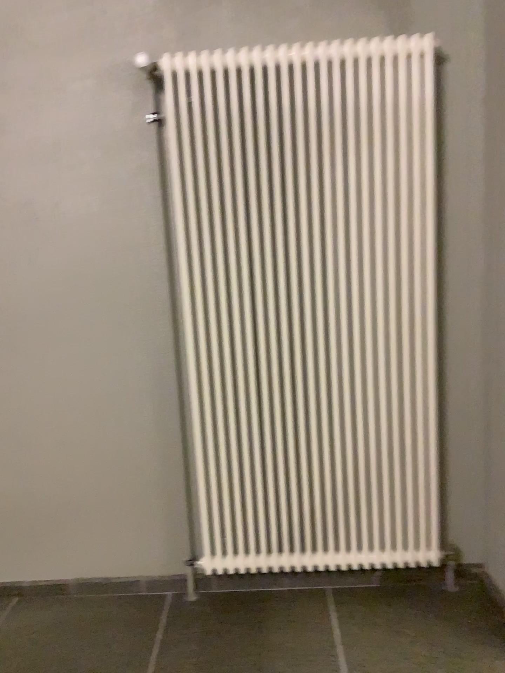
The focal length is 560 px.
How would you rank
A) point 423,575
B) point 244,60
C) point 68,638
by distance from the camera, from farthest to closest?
point 423,575
point 68,638
point 244,60

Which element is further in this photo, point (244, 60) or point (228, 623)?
point (228, 623)

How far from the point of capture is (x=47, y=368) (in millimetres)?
2289

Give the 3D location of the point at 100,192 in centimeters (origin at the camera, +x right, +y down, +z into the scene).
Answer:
(-59, -53, 217)

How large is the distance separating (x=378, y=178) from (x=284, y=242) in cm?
41

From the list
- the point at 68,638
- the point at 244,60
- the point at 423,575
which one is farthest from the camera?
the point at 423,575

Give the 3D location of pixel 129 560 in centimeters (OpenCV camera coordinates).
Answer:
(-53, 100, 241)

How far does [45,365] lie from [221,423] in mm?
765

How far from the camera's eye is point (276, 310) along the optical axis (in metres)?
2.11

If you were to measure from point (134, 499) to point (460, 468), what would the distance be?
54.0 inches

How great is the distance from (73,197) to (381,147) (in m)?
1.18

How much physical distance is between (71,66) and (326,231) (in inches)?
44.9

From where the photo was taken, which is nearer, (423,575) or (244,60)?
(244,60)

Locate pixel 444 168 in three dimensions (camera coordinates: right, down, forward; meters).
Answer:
(0.74, -0.61, 2.13)

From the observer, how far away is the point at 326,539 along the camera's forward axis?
2.24 m

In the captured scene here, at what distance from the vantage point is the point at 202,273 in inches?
82.1

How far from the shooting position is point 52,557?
2420mm

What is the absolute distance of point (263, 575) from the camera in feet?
7.84

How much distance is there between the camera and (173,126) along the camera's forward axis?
200cm

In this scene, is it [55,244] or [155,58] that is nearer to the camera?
[155,58]

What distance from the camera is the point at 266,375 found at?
7.27 ft

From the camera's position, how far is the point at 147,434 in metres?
2.32

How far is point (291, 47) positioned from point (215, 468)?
161 centimetres
